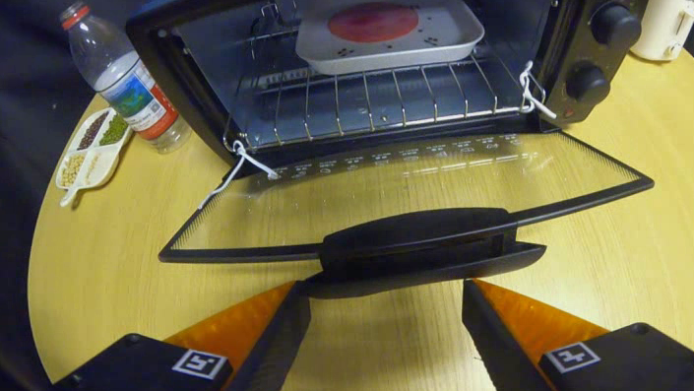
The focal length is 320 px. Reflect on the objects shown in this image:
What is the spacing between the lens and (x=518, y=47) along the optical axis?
219 mm

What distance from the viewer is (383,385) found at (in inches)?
7.47

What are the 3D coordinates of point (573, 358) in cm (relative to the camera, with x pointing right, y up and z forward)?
(6.1, -5.7, 6.3)

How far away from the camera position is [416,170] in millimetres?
262

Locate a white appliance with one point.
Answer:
[663,11]

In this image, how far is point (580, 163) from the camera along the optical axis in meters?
0.235

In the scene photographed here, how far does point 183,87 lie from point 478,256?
0.694ft

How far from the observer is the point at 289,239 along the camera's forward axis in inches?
10.03

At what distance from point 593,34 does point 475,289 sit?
0.207m

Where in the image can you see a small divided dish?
(91, 154)

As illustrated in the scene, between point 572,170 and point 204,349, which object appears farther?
point 572,170

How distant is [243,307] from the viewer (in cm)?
12.9

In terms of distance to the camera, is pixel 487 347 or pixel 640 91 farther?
pixel 640 91

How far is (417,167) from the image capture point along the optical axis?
0.263m

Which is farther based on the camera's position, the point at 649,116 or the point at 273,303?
the point at 649,116

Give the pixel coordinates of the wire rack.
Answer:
[378, 99]

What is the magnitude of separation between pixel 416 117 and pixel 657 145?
0.275 meters

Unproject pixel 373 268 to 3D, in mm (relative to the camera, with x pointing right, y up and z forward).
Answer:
(12, -40, 149)

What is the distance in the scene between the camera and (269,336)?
0.108 metres

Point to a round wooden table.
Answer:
(684,232)

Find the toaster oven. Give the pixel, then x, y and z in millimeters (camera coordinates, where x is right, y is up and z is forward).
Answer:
(387, 26), at (36, 193, 279)

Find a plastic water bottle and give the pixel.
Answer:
(127, 80)

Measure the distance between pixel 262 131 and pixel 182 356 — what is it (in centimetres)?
22.2
